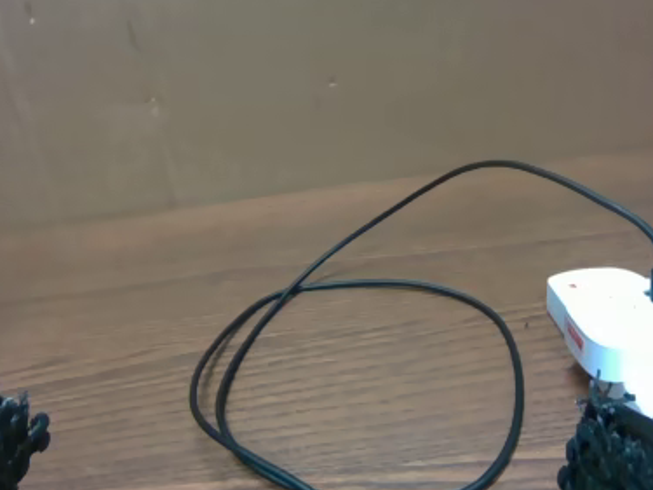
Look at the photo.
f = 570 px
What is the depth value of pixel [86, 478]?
The camera is 32 centimetres from pixel [86, 478].
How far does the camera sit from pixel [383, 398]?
Depth: 35 centimetres.
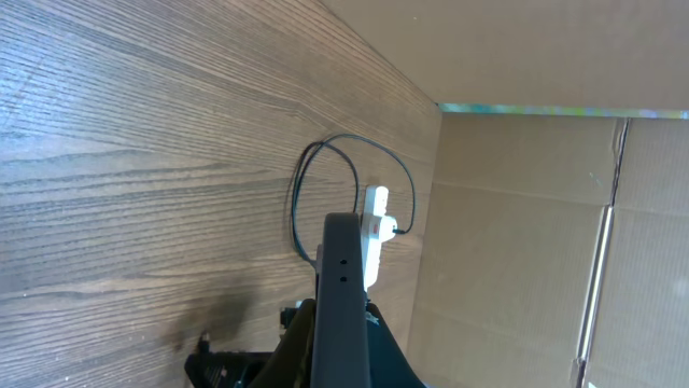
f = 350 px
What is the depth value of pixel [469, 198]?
The camera is 100 centimetres from pixel [469, 198].
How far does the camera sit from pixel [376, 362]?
Depth: 6 centimetres.
